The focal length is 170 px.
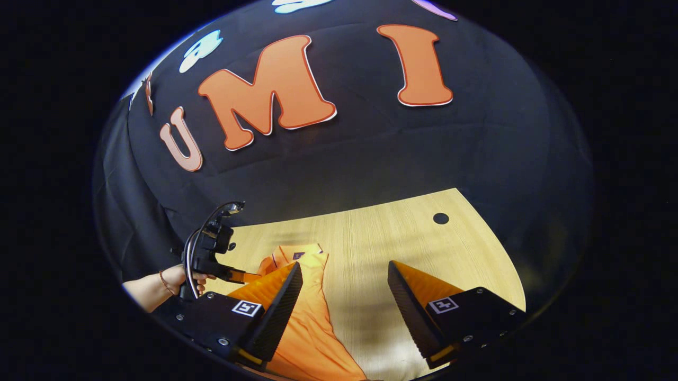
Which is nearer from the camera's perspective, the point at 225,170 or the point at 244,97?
the point at 244,97

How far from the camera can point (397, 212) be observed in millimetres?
562

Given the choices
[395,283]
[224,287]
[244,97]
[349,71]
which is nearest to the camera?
[395,283]

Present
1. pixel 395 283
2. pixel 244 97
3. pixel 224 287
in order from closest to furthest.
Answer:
pixel 395 283 → pixel 244 97 → pixel 224 287

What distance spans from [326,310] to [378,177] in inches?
18.09

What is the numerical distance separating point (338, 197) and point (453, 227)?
39.8cm

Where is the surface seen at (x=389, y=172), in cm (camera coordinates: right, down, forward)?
(15.7, -8.1, 50.9)

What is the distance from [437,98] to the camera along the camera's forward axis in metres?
0.312

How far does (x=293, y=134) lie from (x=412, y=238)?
470mm

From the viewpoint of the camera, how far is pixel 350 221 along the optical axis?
593 millimetres

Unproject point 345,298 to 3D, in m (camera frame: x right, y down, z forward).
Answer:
(0.014, 0.288, 0.345)

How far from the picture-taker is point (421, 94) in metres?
0.313

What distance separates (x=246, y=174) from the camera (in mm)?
521

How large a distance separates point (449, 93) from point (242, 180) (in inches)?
28.27

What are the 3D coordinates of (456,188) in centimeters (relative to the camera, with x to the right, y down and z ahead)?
(45.9, -2.9, 55.0)

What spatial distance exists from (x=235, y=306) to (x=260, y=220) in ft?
2.347

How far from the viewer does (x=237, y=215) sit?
2.263ft

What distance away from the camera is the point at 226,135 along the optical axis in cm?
40.8

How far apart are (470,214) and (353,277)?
43.0 centimetres

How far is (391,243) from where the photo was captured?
1.505ft

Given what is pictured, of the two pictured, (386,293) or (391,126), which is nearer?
(386,293)

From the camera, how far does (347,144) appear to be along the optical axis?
1.446ft

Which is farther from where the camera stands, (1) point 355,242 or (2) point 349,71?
(1) point 355,242
